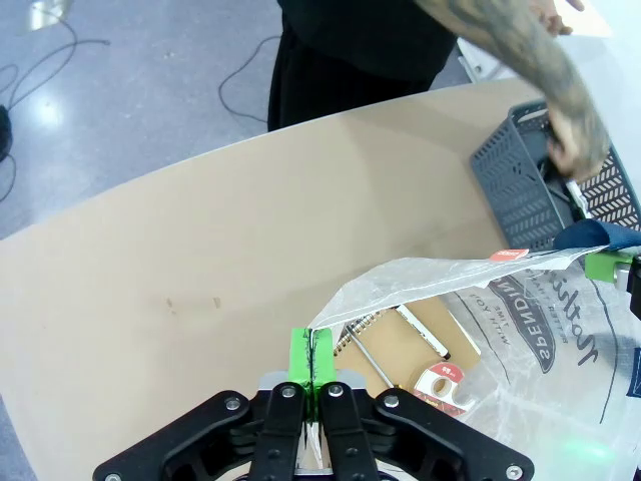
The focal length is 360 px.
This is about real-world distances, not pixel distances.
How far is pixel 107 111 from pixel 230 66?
61.1 centimetres

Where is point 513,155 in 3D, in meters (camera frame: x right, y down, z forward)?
(0.202, -0.094, 0.336)

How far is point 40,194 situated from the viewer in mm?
1275

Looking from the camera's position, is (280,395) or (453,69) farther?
(453,69)

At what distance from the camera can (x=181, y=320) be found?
15.97 inches

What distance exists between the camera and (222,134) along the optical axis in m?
1.432

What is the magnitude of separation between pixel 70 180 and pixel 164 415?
1377 millimetres

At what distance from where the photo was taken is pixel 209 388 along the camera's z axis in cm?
39.3

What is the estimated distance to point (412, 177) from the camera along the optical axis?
0.435 meters

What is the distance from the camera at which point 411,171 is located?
1.431ft

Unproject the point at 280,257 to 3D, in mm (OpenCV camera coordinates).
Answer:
(-47, 14, 438)

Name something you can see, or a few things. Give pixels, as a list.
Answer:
- tape roll (441, 379)
- brown notebook (401, 342)

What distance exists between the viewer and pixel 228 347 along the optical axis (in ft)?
1.337

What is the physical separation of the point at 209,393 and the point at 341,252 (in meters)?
0.232

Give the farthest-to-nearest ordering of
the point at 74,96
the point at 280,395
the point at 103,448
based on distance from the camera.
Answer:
the point at 74,96 > the point at 103,448 > the point at 280,395

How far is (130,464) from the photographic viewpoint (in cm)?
6.7

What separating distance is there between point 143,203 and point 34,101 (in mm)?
1692
